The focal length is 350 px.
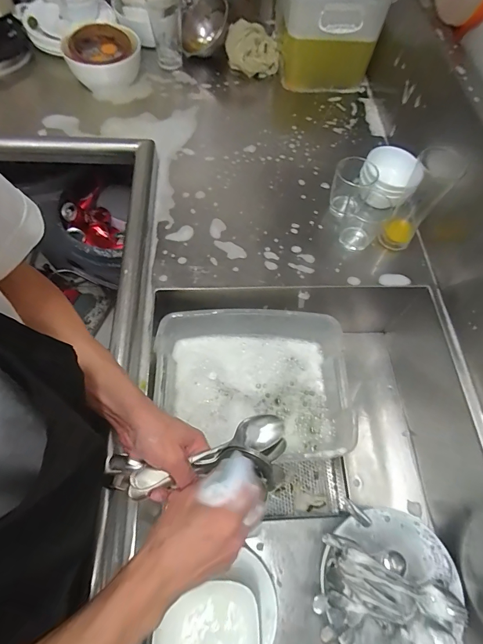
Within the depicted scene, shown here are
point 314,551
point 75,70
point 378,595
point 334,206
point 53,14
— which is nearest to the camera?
point 378,595

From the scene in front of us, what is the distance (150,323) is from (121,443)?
0.767ft

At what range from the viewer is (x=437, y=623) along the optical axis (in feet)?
1.75

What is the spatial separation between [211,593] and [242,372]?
1.119ft

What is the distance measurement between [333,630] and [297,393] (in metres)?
0.35

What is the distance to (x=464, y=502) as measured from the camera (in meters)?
0.63

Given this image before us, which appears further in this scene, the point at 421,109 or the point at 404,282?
the point at 421,109

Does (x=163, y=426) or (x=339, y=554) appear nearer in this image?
(x=163, y=426)

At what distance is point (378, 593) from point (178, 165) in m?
0.89

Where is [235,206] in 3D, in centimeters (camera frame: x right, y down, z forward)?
(-1.1, -24.0, 72.3)

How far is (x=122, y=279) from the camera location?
21.65 inches

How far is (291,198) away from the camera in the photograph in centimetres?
74.5

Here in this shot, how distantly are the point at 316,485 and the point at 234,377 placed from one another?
302 mm

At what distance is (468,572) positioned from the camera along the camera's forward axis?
0.57m

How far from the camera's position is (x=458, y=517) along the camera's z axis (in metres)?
0.63

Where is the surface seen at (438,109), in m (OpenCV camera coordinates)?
(0.393, -0.425, 0.696)

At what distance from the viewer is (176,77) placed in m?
0.94

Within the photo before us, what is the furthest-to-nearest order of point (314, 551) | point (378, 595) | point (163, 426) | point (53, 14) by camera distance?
point (53, 14), point (314, 551), point (378, 595), point (163, 426)

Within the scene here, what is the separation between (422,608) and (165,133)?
105.0 centimetres

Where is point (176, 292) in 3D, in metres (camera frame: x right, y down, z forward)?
(-0.117, -0.053, 0.630)

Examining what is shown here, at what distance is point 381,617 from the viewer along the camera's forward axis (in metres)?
0.54

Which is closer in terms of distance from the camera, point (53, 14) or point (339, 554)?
point (339, 554)

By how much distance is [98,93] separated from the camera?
865 mm
